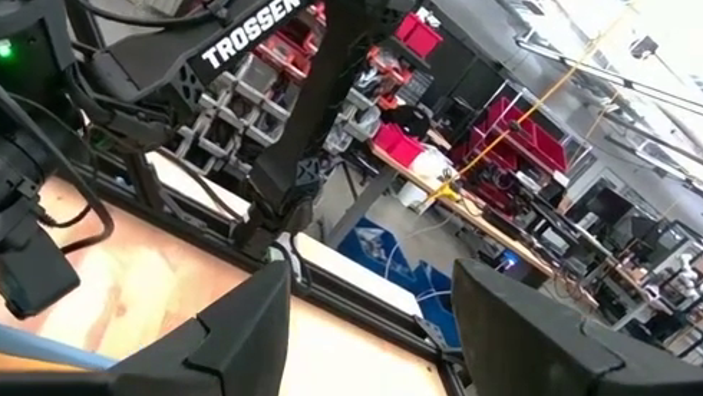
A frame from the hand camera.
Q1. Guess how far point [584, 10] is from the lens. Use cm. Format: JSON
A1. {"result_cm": 446.8}

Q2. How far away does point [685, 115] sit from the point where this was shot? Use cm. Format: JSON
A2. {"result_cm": 470.6}

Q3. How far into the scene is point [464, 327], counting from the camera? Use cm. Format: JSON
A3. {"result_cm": 9.8}

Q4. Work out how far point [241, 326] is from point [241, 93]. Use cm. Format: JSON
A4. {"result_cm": 211.7}

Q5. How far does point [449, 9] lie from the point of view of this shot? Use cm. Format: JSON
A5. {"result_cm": 479.9}

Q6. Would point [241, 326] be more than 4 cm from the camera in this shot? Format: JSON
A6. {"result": true}

